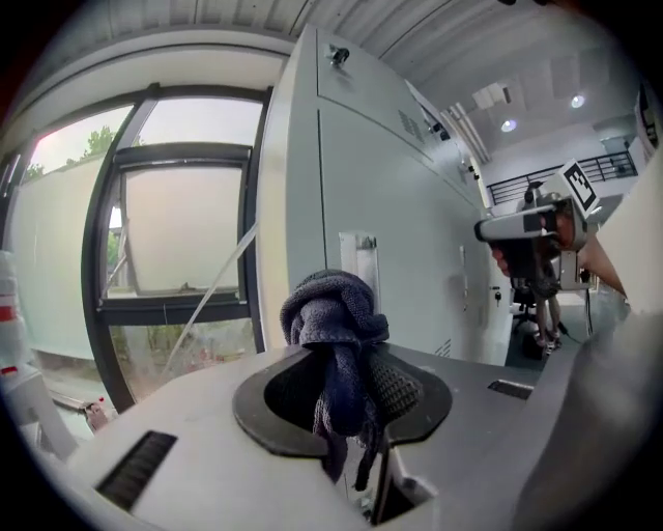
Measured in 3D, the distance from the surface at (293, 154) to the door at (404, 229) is 14.3cm.
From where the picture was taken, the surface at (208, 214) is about 73.0cm away.
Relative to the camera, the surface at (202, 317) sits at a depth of 58.0cm.
